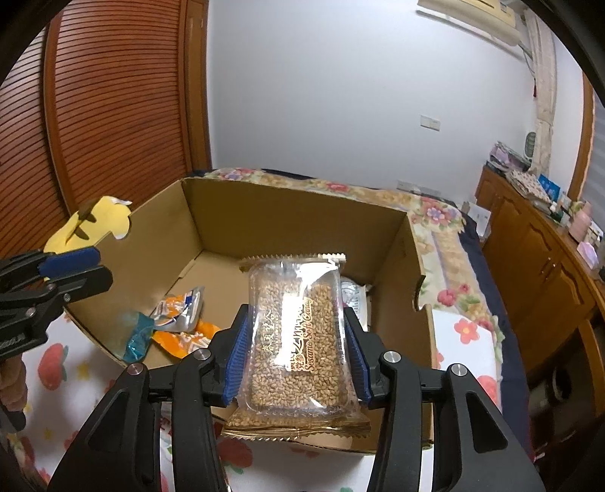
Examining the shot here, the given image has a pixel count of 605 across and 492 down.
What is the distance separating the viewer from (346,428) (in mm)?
77

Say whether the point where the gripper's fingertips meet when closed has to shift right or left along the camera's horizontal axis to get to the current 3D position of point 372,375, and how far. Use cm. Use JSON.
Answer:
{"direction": "right", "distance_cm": 2.5}

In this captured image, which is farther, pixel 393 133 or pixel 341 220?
pixel 393 133

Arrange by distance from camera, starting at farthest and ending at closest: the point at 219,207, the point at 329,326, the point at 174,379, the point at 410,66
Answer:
the point at 410,66 > the point at 219,207 > the point at 329,326 > the point at 174,379

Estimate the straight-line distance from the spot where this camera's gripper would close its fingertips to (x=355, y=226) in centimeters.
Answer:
16.8

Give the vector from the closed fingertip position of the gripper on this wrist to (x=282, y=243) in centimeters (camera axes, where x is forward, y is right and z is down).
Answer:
(18.1, -1.9, -4.6)

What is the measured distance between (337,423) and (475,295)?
0.82 metres

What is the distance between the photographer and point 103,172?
0.60m

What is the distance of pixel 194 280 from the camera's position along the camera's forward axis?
31.1cm

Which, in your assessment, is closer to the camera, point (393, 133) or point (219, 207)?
point (219, 207)

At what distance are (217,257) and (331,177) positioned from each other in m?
1.82

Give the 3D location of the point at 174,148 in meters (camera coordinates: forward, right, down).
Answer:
(0.962, -0.604, -0.506)

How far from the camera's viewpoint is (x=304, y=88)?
5.048 ft

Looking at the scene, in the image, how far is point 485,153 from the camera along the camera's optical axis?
1.37 metres

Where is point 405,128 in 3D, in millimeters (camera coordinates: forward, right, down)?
(1526, 868, -977)

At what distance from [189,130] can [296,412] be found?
4.180 feet

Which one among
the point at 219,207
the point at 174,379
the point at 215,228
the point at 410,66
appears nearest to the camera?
the point at 174,379

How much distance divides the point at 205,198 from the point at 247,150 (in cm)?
194.0

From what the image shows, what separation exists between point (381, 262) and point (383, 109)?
173.8 centimetres

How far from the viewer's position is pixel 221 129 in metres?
1.92

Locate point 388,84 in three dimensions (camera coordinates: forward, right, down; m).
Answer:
(1.342, 0.708, -1.272)

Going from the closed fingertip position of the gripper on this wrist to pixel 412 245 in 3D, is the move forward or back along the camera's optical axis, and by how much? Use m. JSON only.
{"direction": "forward", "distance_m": 0.069}

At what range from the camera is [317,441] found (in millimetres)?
158

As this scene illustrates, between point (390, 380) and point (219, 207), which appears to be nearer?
point (390, 380)

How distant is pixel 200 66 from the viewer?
1394 mm

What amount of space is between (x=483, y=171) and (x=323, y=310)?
87.07 inches

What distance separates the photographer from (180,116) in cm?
91.5
